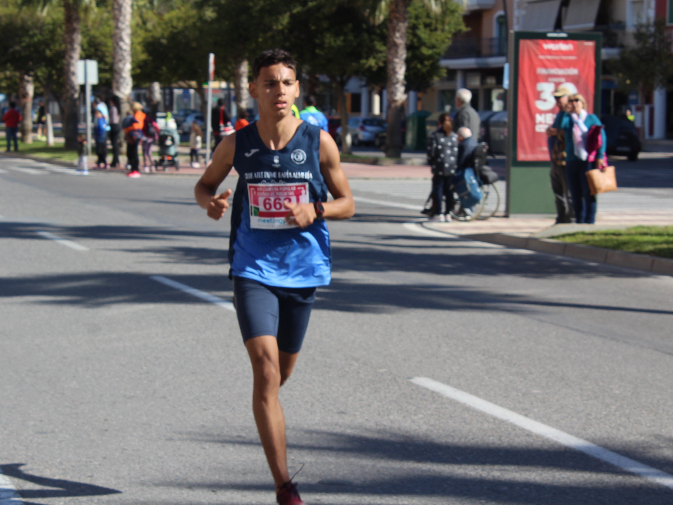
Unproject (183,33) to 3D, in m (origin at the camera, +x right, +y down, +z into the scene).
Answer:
(-7.96, -11.40, 53.27)

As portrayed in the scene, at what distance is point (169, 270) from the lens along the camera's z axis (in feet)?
33.9

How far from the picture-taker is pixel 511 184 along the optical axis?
613 inches

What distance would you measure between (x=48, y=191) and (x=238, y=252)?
17.0m

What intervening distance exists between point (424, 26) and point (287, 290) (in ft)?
115

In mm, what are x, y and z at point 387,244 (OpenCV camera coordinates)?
(639, -105, 12872)

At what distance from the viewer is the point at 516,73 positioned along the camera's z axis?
15243mm

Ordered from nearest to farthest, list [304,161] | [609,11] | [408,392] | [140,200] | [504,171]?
1. [304,161]
2. [408,392]
3. [140,200]
4. [504,171]
5. [609,11]

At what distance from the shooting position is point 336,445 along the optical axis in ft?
15.8

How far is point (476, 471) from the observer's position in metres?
4.44

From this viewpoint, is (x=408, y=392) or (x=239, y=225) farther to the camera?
(x=408, y=392)

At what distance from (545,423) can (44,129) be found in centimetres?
5733

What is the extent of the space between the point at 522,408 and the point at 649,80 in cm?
4106

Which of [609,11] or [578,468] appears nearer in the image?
[578,468]

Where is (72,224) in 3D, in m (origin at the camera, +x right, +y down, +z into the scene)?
(-3.72, -0.40, 14.46)

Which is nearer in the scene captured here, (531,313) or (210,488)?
(210,488)

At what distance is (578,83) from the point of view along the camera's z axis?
51.0 ft

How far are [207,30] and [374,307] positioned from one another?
31.7m

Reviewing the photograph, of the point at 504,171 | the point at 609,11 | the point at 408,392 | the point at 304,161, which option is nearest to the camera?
the point at 304,161

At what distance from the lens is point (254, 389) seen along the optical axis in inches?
151

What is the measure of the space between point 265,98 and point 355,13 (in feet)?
110

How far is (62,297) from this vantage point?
346 inches

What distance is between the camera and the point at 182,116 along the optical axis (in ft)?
197
